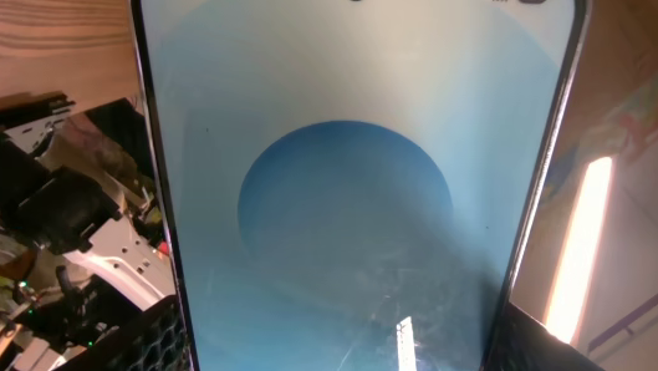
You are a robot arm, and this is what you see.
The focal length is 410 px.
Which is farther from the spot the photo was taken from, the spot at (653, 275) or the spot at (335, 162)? Comparing the spot at (653, 275) with the spot at (335, 162), the object at greater depth is the spot at (653, 275).
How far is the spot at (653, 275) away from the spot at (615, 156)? The 3D distance between the spot at (653, 275) and the spot at (615, 156) comes to 37.7 inches.
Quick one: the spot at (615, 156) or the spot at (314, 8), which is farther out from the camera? Measured from the camera, the farther of the spot at (314, 8) and the spot at (615, 156) is the spot at (615, 156).
